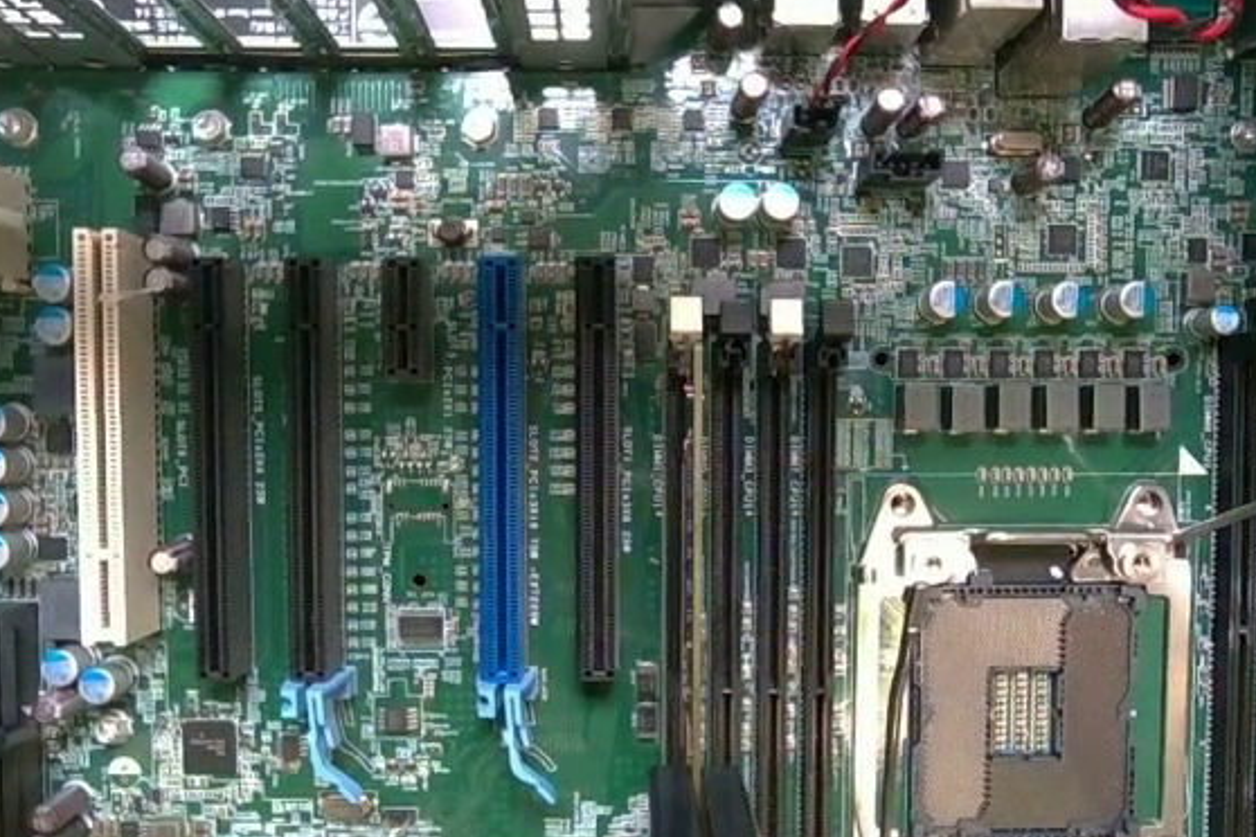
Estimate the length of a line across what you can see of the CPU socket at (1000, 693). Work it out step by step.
Real size ≈ 7.8 cm
Endpoints: (853, 695), (1189, 692)
Apparent size = √((1189 − 853)² + (695 − 692)²) = 336 px
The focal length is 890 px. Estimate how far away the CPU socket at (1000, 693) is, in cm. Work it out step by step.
Distance = focal length × real size / apparent size = 890 × 7.8 / 336 = 20.7 cm
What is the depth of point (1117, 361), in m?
0.198
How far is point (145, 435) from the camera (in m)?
0.189
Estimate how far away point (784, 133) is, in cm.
18.9
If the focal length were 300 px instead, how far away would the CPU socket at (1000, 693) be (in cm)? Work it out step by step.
Distance = focal length × real size / apparent size = 300 × 7.8 / 336 = 7.0 cm
